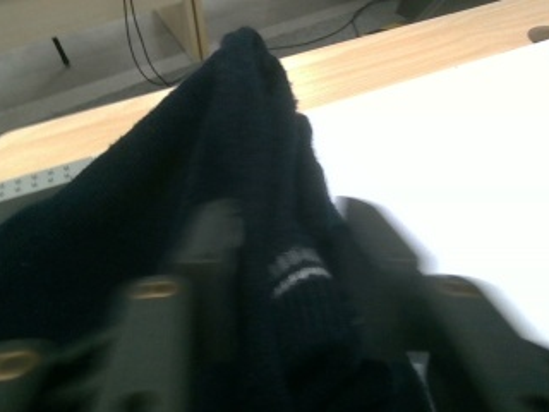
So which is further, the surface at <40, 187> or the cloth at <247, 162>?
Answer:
surface at <40, 187>
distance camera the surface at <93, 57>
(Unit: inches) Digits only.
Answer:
57.2
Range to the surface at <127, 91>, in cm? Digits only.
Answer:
133.3
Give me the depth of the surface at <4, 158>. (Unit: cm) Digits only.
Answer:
28.5
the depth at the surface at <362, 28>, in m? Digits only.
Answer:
1.608
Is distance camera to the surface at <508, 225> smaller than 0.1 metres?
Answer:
nope
